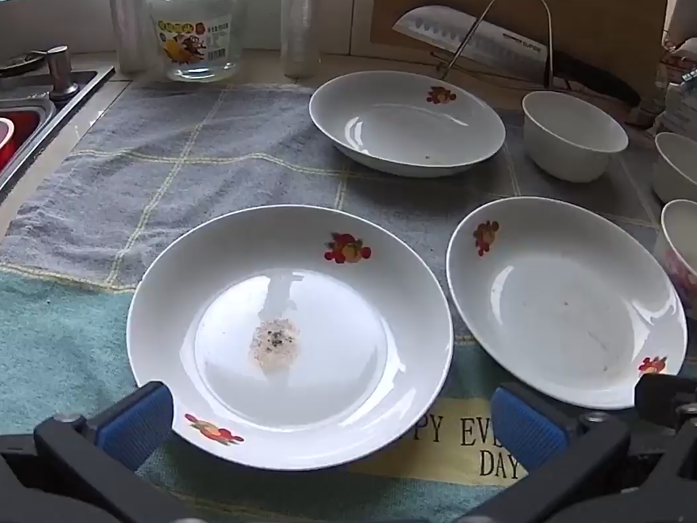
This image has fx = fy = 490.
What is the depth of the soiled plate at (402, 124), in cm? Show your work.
Real size ~ 17.9 cm
Edges: (309, 104), (502, 144)
Size in the image = sqrt((502 - 309)**2 + (144 - 104)**2) = 197 px
Depth = focal length * real size / size in the image = 490 * 17.9 / 197 = 44.5 cm
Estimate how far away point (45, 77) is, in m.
0.542
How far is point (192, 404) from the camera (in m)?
0.244
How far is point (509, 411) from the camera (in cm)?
12.8
